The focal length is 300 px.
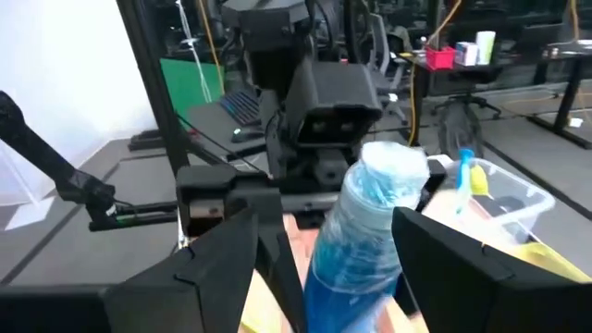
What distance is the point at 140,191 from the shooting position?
2488 millimetres

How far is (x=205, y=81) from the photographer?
10.287 ft

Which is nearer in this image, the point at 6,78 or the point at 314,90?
the point at 314,90

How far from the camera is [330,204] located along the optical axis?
205mm

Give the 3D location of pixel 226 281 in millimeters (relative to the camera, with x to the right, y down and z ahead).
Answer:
(-19, 28, 73)

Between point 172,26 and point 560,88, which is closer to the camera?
point 172,26

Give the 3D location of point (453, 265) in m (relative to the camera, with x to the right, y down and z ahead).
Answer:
(0.036, 0.023, 0.071)

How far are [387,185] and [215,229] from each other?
0.066m

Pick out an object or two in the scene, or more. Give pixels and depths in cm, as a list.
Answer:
- bottle (355,241): 12.6 cm

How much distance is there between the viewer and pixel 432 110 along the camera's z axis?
3.423 meters

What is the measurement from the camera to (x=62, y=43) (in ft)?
8.747

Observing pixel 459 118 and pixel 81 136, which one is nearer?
pixel 459 118

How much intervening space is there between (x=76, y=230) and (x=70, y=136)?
123.3 centimetres

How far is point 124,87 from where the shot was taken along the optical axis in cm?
318.0

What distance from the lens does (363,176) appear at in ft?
0.404

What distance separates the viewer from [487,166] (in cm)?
62.9

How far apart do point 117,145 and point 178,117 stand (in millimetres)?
3286

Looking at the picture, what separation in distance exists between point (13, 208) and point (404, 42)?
388.4 centimetres
